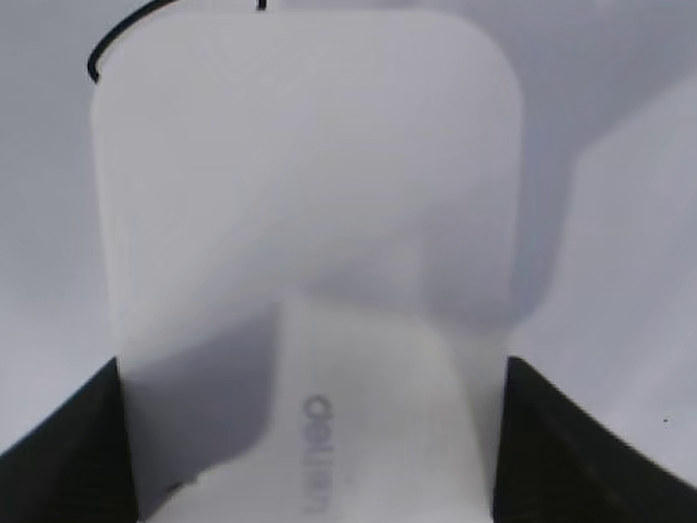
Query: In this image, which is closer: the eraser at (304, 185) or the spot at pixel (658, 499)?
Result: That's the spot at pixel (658, 499).
